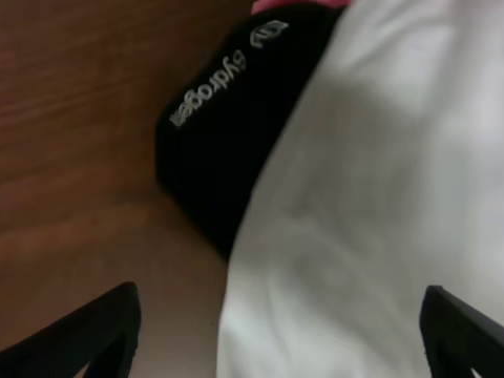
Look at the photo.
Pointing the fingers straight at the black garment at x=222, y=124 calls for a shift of three centimetres to the left and three centimetres up.
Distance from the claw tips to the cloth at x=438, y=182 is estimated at seven centimetres.
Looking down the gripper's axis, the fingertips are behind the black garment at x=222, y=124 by nine centimetres.
